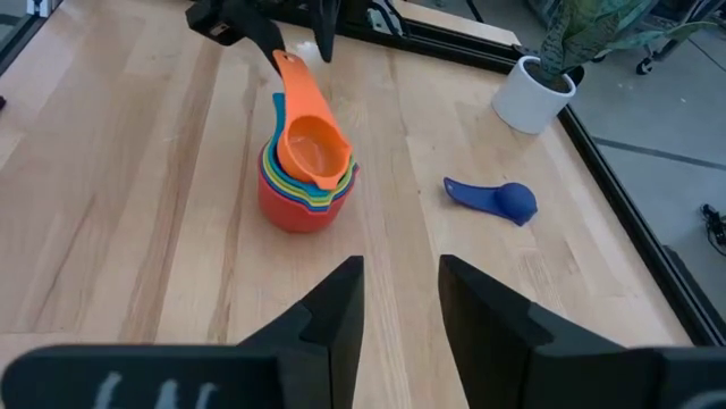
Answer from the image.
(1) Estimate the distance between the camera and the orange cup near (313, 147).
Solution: 0.324 m
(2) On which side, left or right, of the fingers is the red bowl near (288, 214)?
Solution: left
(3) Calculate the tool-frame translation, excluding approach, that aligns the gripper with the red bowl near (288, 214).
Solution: 0.074 m to the left, 0.058 m down
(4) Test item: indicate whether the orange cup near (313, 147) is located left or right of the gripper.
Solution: left
